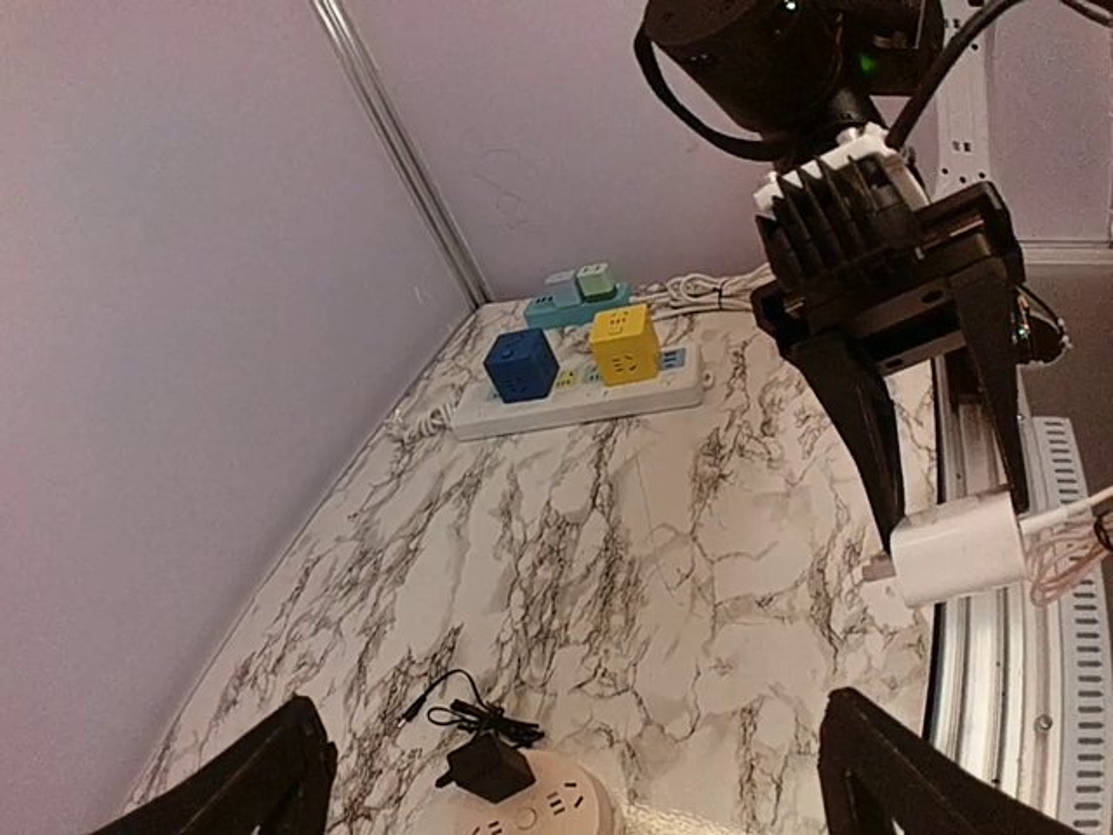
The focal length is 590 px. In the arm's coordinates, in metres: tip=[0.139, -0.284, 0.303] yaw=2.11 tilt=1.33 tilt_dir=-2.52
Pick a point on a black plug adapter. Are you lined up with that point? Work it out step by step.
Black plug adapter: pixel (489, 769)
Spot straight below the gripper: below the picture
Error right in the picture ~ -0.137 m
Error up in the picture ~ 0.074 m
Picture right, in the arm's axes = (cos(yaw), sin(yaw)) = (cos(2.11), sin(2.11)) = (-0.513, 0.858)
Picture up, in the arm's axes = (-sin(yaw), cos(yaw)) = (-0.858, -0.513)
Move = error right * picture right + error up * picture up = -0.137 * (-0.513, 0.858) + 0.074 * (-0.858, -0.513) = (0.007, -0.156) m
New position = tip + move = (0.139, -0.284) + (0.007, -0.156) = (0.146, -0.440) m
Distance to move = sqrt(0.007**2 + (-0.156)**2) = 0.156 m
Lined up (within 0.02 m)? 0.156 >= 0.02, so no
